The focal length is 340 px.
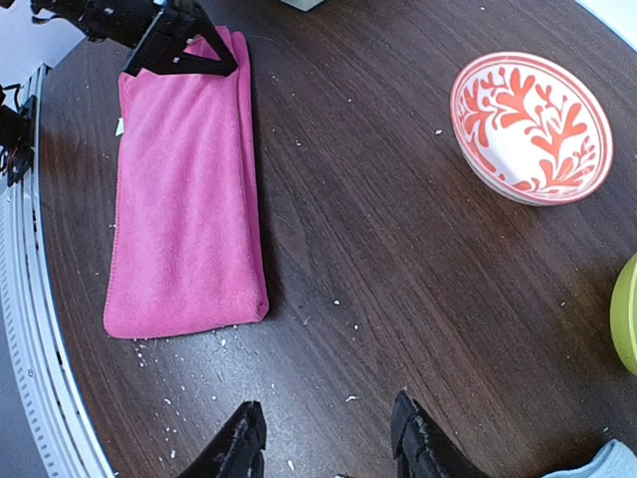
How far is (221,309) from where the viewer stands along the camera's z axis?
0.233 m

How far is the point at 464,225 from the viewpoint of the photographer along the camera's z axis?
0.733ft

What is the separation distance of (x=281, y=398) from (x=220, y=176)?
0.578 ft

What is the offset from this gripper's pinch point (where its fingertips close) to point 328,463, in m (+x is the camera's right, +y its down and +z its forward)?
(0.002, 0.102, 0.106)

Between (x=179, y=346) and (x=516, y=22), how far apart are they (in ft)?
1.452

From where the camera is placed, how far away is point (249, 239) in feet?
0.796

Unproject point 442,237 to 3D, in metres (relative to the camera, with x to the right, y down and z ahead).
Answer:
(0.083, 0.000, 0.225)

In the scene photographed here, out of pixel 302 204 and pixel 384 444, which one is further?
pixel 302 204

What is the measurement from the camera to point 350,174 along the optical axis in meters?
0.252

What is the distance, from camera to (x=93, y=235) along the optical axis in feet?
0.977

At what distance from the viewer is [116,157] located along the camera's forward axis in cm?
31.9

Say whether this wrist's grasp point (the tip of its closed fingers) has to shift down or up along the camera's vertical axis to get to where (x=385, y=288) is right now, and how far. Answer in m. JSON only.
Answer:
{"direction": "up", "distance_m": 0.020}

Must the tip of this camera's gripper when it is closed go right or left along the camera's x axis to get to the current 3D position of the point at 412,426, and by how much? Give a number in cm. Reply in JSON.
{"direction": "right", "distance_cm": 2.1}

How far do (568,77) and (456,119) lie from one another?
10.3 centimetres

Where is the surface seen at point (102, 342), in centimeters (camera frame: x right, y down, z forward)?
(-20.9, 9.9, 26.1)

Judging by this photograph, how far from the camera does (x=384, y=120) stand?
258mm

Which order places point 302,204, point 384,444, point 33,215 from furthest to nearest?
point 33,215 > point 302,204 > point 384,444

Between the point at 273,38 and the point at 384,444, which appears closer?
the point at 384,444

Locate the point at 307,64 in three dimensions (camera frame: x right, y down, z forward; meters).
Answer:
(-0.015, -0.164, 0.293)

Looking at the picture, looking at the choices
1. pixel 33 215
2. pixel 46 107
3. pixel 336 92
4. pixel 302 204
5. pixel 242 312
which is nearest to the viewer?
pixel 242 312

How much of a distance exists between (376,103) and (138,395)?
323 mm

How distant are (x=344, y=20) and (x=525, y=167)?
233mm

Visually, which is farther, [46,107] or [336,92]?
[46,107]

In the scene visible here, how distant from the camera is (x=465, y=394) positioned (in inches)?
7.59

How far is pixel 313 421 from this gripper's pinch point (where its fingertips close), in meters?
0.137

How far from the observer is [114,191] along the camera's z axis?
12.02 inches

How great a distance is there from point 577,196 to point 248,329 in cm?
23.4
